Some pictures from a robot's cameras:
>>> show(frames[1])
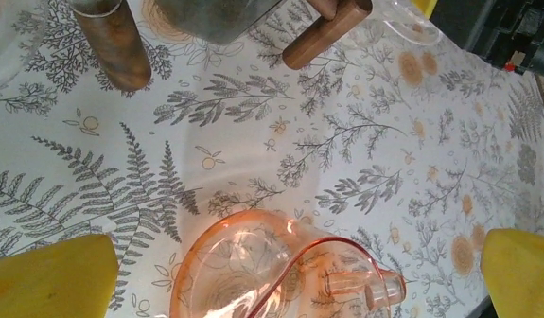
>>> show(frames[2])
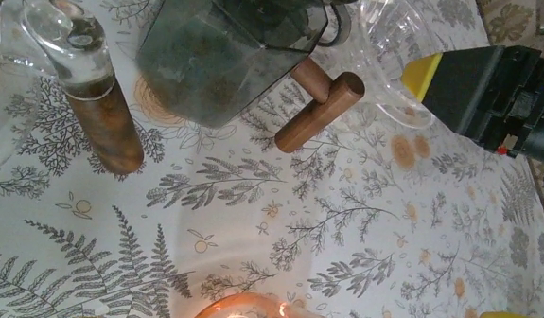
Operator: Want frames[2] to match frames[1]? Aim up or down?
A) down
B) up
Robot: A) down
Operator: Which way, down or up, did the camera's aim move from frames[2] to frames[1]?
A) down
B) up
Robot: A) down
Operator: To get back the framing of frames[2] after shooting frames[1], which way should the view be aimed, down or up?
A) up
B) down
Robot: A) up
